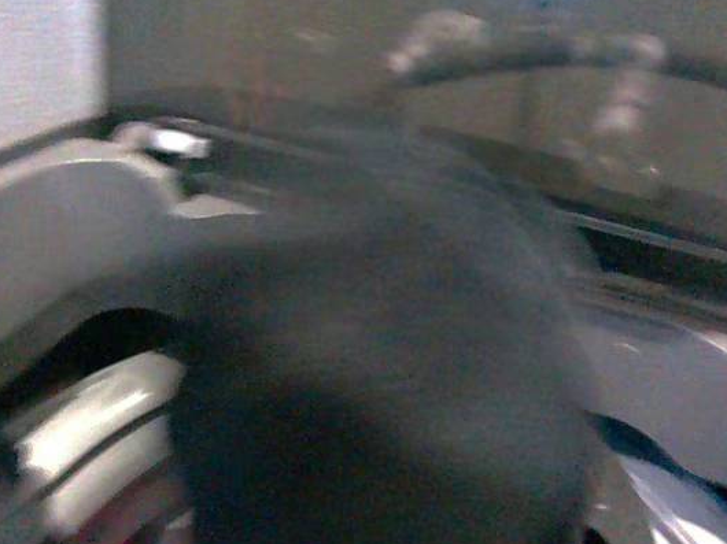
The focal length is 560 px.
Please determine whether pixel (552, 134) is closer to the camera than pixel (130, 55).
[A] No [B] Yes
[B] Yes
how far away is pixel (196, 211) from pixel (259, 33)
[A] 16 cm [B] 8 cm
[B] 8 cm
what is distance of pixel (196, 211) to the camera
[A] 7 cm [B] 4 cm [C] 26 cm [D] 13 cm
[C] 26 cm
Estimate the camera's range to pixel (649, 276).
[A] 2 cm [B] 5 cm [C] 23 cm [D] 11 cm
[C] 23 cm
